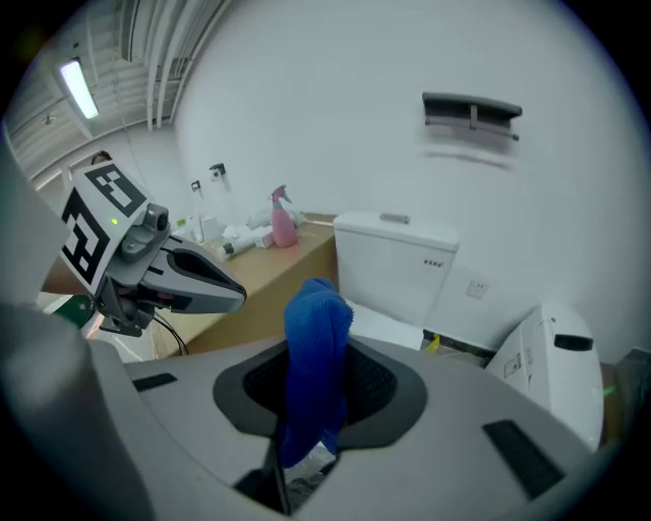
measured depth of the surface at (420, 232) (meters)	0.34
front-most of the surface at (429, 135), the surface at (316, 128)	surface at (429, 135)
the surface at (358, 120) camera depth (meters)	0.47
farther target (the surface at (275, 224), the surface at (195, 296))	surface at (275, 224)
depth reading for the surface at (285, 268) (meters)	0.42
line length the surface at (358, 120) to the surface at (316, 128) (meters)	0.21
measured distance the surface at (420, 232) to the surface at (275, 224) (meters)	0.46
